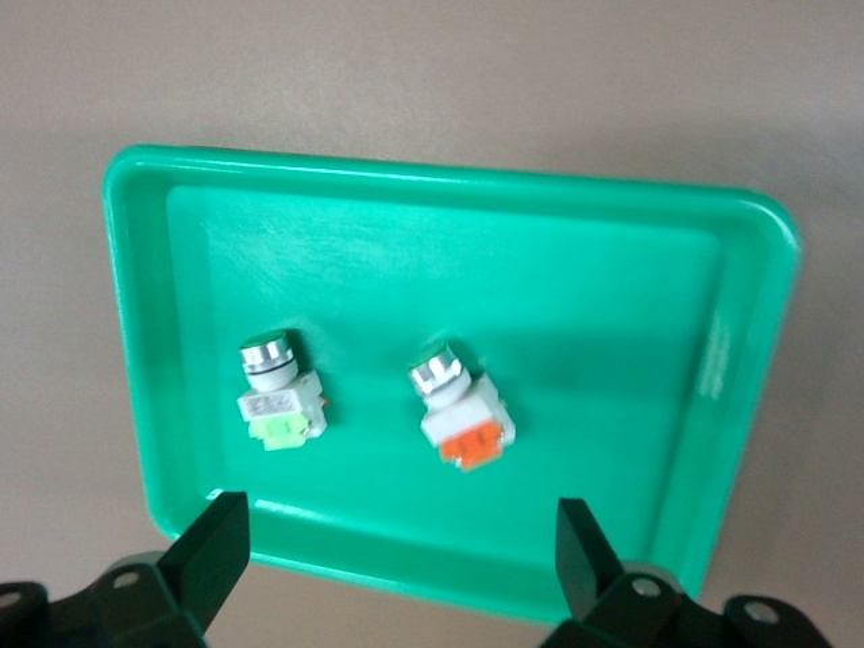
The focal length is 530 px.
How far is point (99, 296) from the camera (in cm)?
32.0
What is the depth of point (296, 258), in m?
0.288
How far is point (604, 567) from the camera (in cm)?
11.5
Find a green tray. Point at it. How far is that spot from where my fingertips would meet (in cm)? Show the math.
Where the fingertips would meet: at (403, 527), depth ~ 16.4 cm
Green tray: at (618, 307), depth ~ 26.4 cm
Forward = object depth - fingertip depth = 26.4 - 16.4 = 10.0 cm
Right of the fingertips ~ 10.2 cm
Down from the fingertips ~ -7.4 cm
Total distance = sqrt(forward**2 + right**2 + down**2) = sqrt(10.0**2 + 10.2**2 + (-7.4)**2) = 16.1 cm
